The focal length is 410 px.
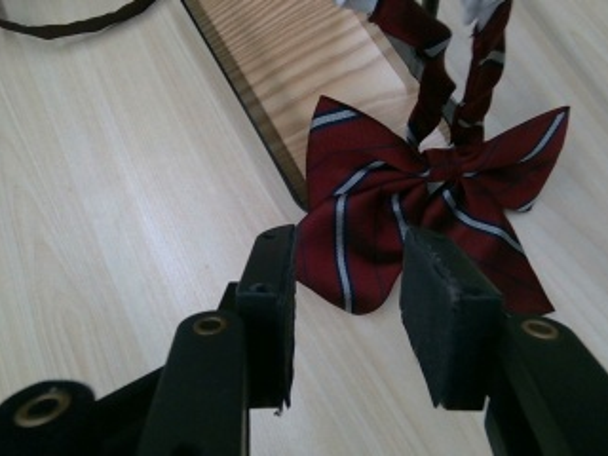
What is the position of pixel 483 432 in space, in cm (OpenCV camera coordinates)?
(9.4, 10.7, 21.4)

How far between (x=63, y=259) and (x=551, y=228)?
0.291 meters

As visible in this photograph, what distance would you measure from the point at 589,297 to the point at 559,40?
153 millimetres

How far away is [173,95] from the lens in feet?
0.891

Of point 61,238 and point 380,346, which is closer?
point 380,346

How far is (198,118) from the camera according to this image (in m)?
0.266

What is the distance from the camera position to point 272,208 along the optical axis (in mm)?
250

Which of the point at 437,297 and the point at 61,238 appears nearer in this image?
the point at 437,297

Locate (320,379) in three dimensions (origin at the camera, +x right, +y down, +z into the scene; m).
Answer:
(0.009, 0.084, 0.229)

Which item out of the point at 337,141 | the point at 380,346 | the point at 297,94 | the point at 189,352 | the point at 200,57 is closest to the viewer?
the point at 189,352

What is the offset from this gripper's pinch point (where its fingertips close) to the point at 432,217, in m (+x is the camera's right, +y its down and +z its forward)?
(0.056, -0.012, 0.101)

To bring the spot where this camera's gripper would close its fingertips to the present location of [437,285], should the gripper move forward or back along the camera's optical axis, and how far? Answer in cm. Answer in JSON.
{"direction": "back", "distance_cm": 3.6}

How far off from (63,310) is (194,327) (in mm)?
229

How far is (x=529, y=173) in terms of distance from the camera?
20.7 cm

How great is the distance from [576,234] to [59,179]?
0.316 m

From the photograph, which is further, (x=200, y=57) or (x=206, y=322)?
(x=200, y=57)

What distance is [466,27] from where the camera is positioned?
10.04 inches

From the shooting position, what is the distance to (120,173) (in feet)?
0.875

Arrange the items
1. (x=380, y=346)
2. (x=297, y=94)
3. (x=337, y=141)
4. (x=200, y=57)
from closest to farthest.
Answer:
1. (x=337, y=141)
2. (x=380, y=346)
3. (x=297, y=94)
4. (x=200, y=57)

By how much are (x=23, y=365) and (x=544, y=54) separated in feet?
1.203

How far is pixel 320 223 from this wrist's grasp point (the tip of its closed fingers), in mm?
95

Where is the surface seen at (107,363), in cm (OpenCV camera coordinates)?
(-11.6, 8.1, 24.5)

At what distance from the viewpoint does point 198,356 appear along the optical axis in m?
0.062

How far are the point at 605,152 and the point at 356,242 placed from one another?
153 millimetres

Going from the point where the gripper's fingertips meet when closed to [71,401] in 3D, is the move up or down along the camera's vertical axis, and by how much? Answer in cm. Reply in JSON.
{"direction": "down", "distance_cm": 1.7}

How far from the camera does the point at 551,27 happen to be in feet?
0.811

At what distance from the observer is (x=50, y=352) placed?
25.0 cm
